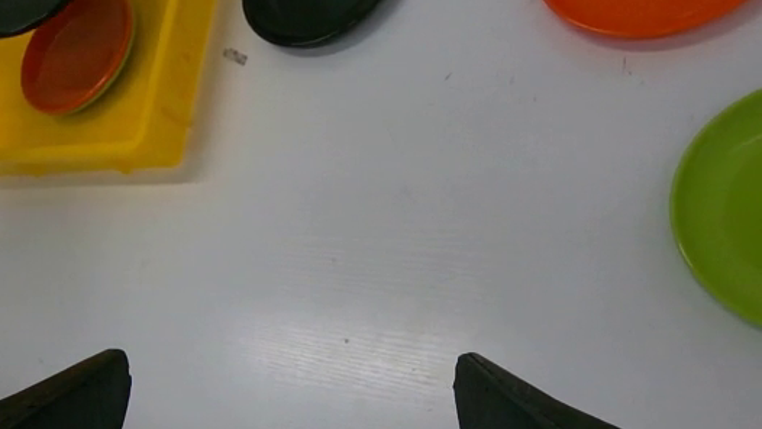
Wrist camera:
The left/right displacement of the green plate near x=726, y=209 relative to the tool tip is 24.1 centimeters to the right.
